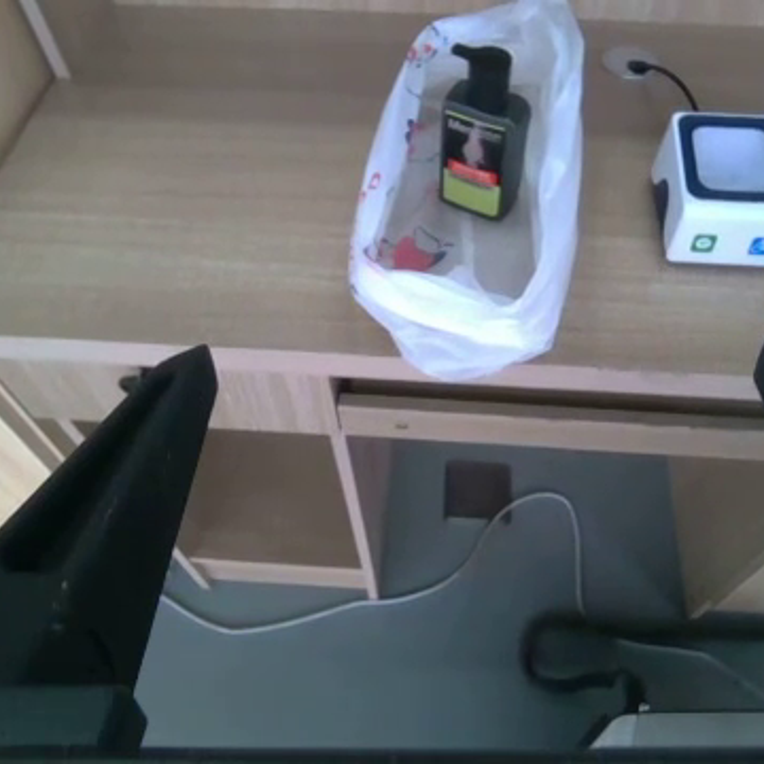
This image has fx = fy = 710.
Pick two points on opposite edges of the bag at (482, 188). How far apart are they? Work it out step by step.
True size ~ 15.1 cm
Opposite edges: (363, 181), (577, 194)
Size in the image = sqrt((577 - 363)**2 + (194 - 181)**2) = 214 px
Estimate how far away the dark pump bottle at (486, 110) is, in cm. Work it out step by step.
True size ~ 13.0 cm
Opposite edges: (480, 214), (491, 47)
Size in the image = sqrt((491 - 480)**2 + (214 - 47)**2) = 167 px
Distance from the camera = focal length * true size / size in the image = 710 * 13.0 / 167 = 55.3 cm
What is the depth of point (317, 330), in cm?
52.8
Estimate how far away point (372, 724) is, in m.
1.028
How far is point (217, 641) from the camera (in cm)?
109.4
